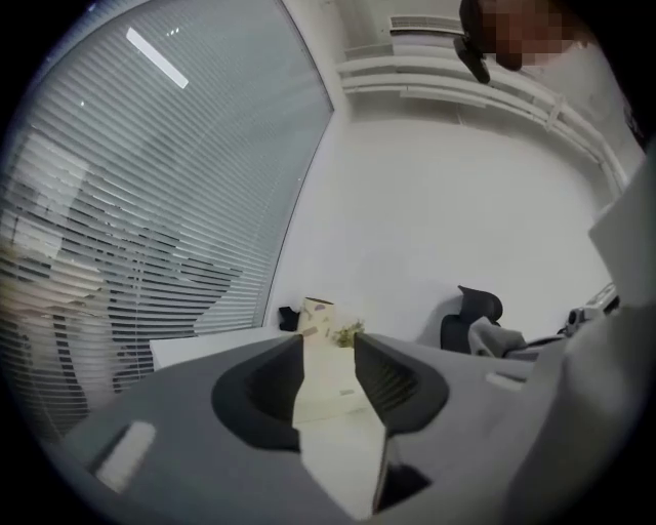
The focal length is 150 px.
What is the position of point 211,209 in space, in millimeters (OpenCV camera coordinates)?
(-399, -174, 436)

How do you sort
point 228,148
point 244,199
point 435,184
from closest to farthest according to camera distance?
point 228,148
point 244,199
point 435,184

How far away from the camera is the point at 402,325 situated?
2.460 feet

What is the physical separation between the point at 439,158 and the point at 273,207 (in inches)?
45.89

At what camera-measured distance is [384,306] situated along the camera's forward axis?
0.81 m

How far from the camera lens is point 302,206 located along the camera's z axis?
0.87 metres

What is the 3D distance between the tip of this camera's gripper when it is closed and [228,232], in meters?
0.58

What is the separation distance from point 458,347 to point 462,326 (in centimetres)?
8.2

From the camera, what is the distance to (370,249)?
89.7 centimetres

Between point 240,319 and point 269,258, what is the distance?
1.040 ft

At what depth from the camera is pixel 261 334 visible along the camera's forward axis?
23.76 inches

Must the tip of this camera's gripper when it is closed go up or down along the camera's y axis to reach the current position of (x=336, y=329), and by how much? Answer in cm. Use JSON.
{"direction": "down", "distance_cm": 33.2}

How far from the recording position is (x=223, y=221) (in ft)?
1.61

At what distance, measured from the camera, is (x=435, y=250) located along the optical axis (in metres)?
0.77

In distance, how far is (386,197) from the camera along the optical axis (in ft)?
3.03

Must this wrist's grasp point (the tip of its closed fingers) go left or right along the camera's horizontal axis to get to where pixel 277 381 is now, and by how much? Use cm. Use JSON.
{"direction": "left", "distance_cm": 3.4}

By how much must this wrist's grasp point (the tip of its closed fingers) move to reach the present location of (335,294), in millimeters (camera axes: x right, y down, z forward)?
(29, 151, 806)

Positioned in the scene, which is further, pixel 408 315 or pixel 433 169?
pixel 433 169

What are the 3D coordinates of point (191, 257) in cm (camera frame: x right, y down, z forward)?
(-44.4, -1.0, 39.9)

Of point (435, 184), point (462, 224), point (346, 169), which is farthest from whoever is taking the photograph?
point (346, 169)

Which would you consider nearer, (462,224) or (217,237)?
(217,237)

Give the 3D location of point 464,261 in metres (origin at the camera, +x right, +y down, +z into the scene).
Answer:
(0.744, 0.006, 0.691)

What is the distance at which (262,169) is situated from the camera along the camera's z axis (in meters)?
0.59

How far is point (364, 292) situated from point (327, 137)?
1136mm

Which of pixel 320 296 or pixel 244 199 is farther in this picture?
pixel 320 296

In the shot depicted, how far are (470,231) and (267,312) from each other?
121.0cm

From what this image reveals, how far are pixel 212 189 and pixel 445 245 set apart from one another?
110.4 cm
